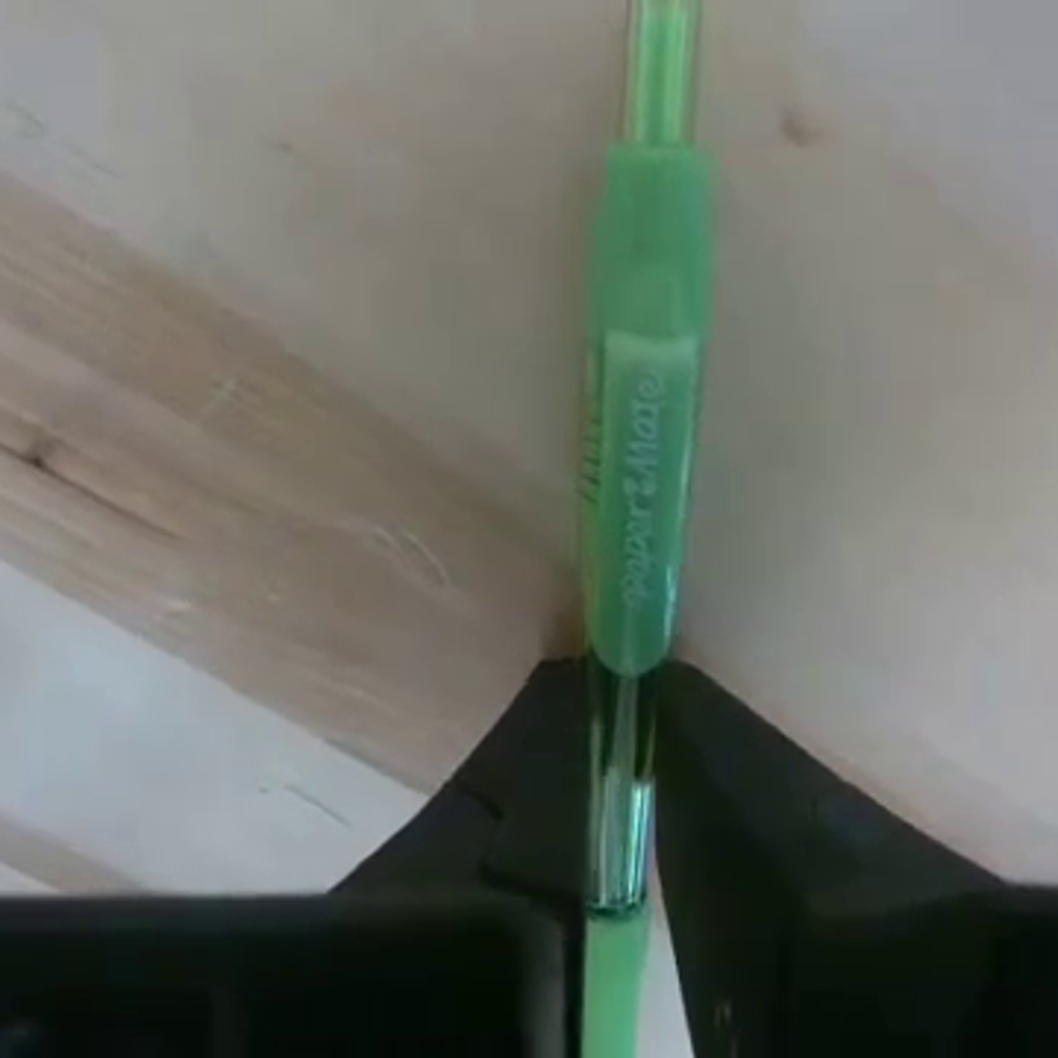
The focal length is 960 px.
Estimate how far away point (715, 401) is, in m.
0.096
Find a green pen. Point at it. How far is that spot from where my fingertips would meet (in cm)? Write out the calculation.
Where the fingertips would meet: pixel (608, 698), depth ≈ 10.9 cm
Green pen: pixel (648, 336), depth ≈ 8.9 cm
Forward = object depth − fingertip depth = 8.9 − 10.9 = -2.0 cm
Right of the fingertips ≈ 0.2 cm
Down from the fingertips ≈ -3.7 cm
Distance = √(forward² + right² + down²) = √((-2.0)² + 0.2² + (-3.7)²) = 4.2 cm
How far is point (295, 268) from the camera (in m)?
0.091
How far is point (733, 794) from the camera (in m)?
0.072
